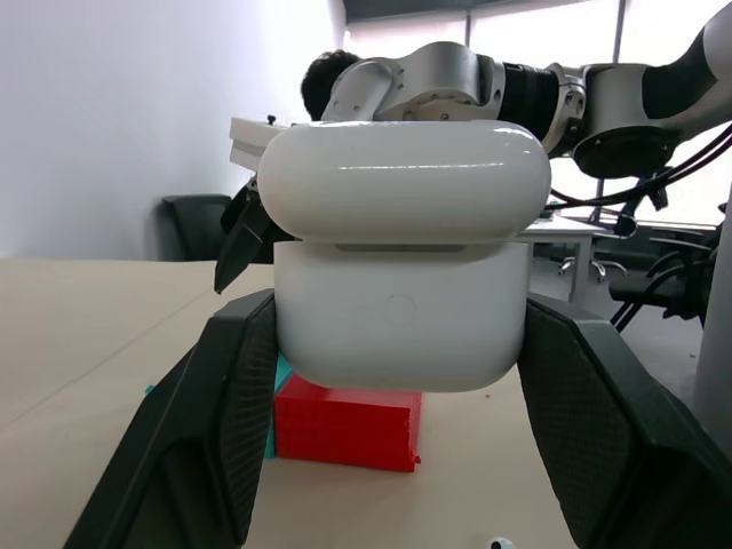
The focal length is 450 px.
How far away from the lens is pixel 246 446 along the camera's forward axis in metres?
0.07

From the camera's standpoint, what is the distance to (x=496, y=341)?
84 millimetres

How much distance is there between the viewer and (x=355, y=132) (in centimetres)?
7.8

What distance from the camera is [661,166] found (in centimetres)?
31.8

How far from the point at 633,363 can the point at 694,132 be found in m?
0.31

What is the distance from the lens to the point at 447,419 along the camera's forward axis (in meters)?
0.30

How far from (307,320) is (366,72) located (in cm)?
23.6

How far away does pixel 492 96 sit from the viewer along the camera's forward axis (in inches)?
11.30

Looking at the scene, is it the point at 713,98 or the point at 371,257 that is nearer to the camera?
the point at 371,257

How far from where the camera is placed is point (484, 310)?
0.08 m

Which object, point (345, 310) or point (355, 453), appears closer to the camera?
point (345, 310)

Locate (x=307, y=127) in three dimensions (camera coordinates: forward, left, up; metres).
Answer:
(0.080, 0.011, 0.027)

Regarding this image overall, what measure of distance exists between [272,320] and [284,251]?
1.4cm

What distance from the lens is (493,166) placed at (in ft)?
0.24

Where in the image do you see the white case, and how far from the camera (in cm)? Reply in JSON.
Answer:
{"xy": [400, 275], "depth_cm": 8.4}

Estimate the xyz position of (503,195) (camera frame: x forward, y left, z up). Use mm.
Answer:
(74, -22, 14)

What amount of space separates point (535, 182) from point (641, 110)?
0.936 ft
